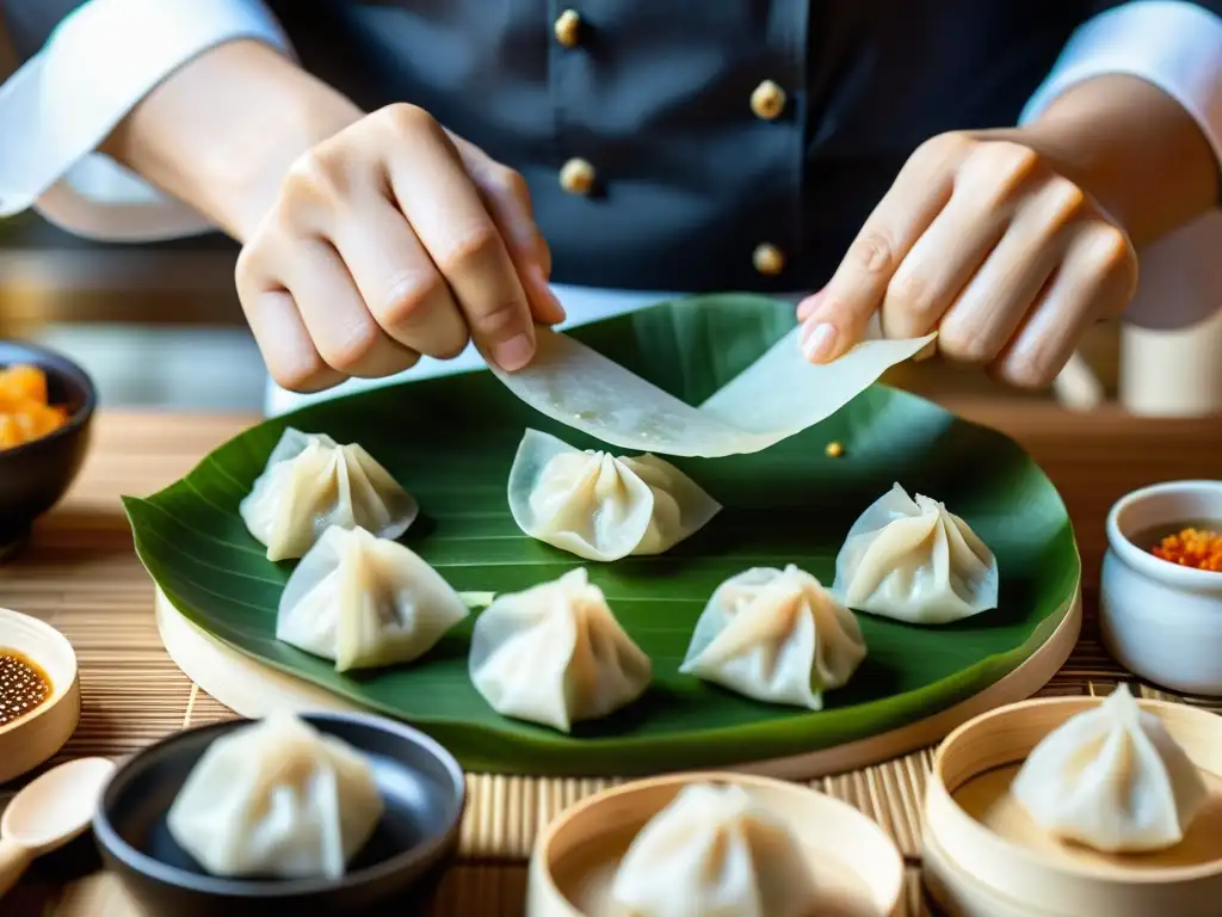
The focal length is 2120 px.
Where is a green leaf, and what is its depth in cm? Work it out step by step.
Pixel: (639, 590)
Edges: (140, 546), (1078, 560)
Size in pixels = sqrt((1078 - 140)^2 + (560 - 546)^2) = 938 px
Physical size: about 30.3 cm
Depth = focal length * physical size / size in pixels = 2120 * 30.3 / 938 = 68.5 cm
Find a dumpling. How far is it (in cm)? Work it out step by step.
Pixel: (277, 802)
Edges: (170, 812), (380, 795)
Size in pixels = sqrt((380 - 170)^2 + (812 - 795)^2) = 211 px
Physical size: about 5.1 cm
Depth = focal length * physical size / size in pixels = 2120 * 5.1 / 211 = 51.2 cm
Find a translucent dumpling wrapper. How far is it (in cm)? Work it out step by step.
Pixel: (720, 416)
Edges: (514, 394), (932, 339)
Size in pixels = sqrt((932 - 514)^2 + (394 - 339)^2) = 422 px
Physical size: about 13.8 cm
Depth = focal length * physical size / size in pixels = 2120 * 13.8 / 422 = 69.3 cm
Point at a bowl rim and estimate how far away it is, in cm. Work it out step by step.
Pixel: (276, 884)
Edges: (97, 841), (463, 804)
Size in pixels = sqrt((463 - 97)^2 + (841 - 804)^2) = 368 px
Physical size: about 8.6 cm
Depth = focal length * physical size / size in pixels = 2120 * 8.6 / 368 = 49.5 cm
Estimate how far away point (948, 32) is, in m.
0.80
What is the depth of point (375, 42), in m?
0.82
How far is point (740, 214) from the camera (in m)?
0.82
